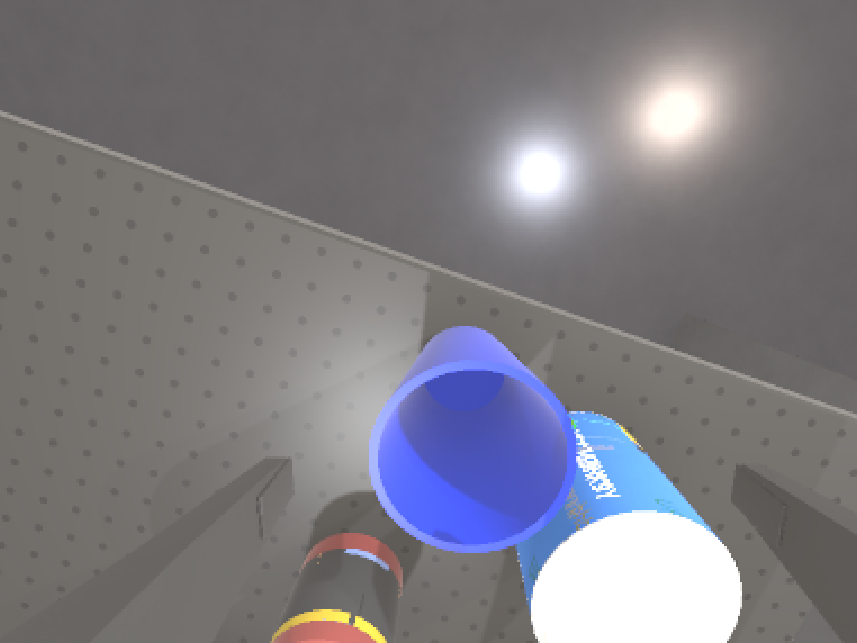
**What's the distance from the claw tips to the can at x=626, y=572?**
9.0 centimetres

**How far is the cup laterally from where the fingertips are?**
left 0.8 centimetres

**Give the horizontal offset in the image from the fingertips to the spot at x=151, y=257.**
left 16.2 centimetres

**Tell me the up/down offset of the spot at x=151, y=257 relative to the end effector's line of sight in the wrist image.**
up 4.0 centimetres

**Should you shift left or right to be lined up with the spot at x=131, y=419?**
left

**Forward gap along the approach axis between gripper tips and the cup?**
11.9 centimetres

